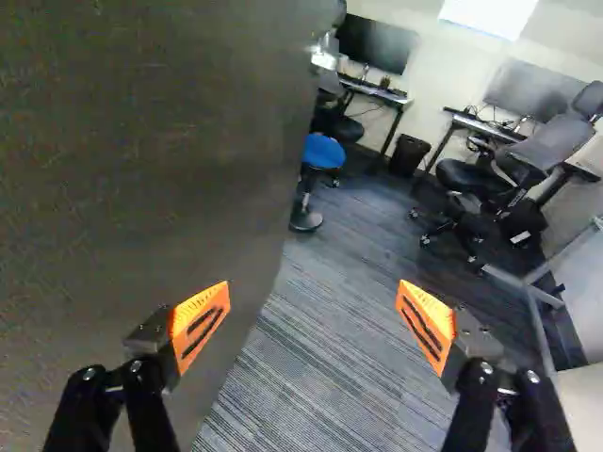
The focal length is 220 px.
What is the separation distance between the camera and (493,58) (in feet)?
6.443

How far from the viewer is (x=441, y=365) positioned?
123 mm

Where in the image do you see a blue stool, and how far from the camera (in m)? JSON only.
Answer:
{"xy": [322, 152], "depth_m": 1.238}

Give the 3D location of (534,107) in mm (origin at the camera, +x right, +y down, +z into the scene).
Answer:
(1976, -1121, 1914)

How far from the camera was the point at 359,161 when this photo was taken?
107.68 inches

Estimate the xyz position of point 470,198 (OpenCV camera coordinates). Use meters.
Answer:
(1.130, -0.261, 1.571)

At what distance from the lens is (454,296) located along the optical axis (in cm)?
142.2

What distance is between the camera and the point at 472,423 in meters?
0.081

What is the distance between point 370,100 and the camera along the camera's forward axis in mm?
2652

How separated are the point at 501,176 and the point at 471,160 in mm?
878

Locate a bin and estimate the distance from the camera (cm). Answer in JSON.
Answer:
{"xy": [410, 155], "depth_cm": 251.2}

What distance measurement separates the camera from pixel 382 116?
2.672 metres

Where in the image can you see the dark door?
(141,169)

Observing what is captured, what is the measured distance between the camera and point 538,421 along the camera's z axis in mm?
79

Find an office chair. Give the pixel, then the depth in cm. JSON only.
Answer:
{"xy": [476, 179], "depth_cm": 152.7}

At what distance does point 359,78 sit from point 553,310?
9.088ft

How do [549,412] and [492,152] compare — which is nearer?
[549,412]

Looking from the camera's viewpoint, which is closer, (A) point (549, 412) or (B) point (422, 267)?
(A) point (549, 412)

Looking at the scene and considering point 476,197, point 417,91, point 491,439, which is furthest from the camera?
point 417,91

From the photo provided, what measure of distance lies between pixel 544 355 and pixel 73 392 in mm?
1763

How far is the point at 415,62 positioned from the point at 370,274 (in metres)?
2.275
